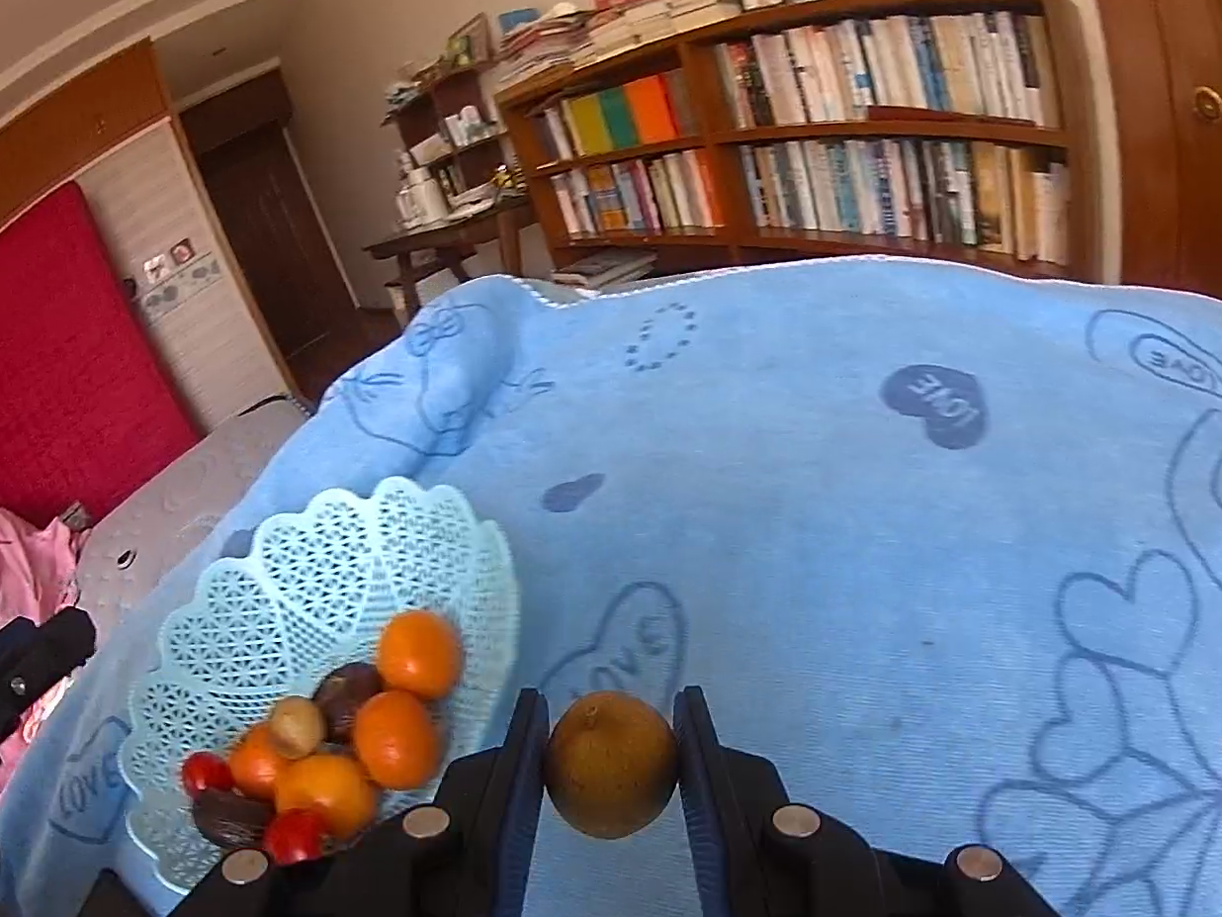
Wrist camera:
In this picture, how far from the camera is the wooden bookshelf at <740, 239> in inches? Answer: around 51.1 inches
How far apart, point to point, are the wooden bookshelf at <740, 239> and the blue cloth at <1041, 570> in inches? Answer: around 52.4 inches
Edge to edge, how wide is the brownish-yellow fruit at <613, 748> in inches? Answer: around 1.0 inches
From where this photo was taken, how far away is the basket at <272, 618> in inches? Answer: around 11.6 inches
